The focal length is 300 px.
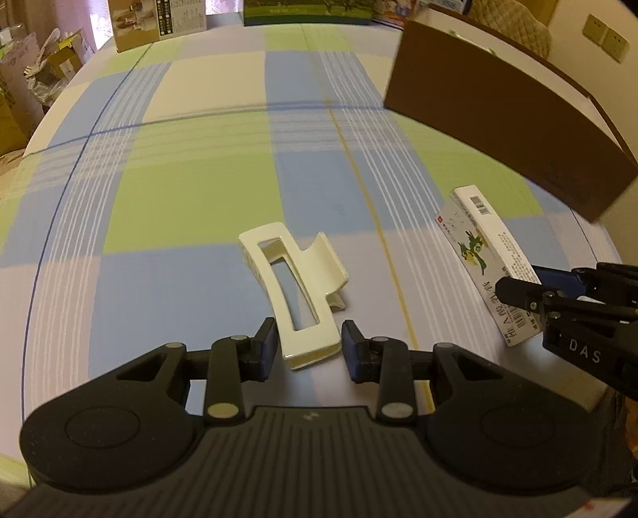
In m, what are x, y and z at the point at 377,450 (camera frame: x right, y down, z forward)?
(0.013, 0.039, 0.048)

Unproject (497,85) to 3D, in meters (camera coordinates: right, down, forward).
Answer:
(0.194, -0.175, 0.229)

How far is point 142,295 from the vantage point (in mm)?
181

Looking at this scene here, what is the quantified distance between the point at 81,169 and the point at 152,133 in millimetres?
89

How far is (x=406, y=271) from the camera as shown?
0.690ft

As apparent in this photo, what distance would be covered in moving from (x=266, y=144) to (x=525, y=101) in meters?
0.278

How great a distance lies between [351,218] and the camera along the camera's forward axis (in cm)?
23.0

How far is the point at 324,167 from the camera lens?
10.13 inches

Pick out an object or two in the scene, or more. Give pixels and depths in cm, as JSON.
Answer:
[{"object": "table", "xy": [179, 191], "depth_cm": 22.9}]

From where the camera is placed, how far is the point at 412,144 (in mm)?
292

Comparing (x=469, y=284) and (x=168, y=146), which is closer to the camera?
(x=469, y=284)

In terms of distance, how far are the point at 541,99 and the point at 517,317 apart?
0.229 m

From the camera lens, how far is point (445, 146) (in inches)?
11.78

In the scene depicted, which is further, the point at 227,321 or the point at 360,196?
the point at 360,196

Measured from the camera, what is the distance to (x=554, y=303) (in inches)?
4.85

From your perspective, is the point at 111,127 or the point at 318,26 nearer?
the point at 111,127

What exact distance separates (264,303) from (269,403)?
0.209ft

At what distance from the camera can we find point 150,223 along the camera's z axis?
211 mm
